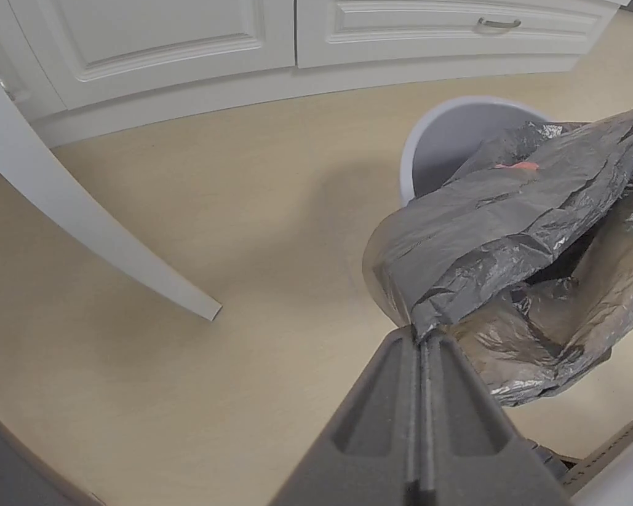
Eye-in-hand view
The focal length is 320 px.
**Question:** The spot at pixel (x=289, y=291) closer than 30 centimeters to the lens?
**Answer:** no

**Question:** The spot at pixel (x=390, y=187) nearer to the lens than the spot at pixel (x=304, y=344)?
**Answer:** no

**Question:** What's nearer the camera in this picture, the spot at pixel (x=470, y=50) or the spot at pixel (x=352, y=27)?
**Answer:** the spot at pixel (x=352, y=27)

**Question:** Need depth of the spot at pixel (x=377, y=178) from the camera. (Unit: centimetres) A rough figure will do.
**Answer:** 51 centimeters

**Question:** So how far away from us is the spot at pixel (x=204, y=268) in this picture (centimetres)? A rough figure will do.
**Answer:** 47 centimeters

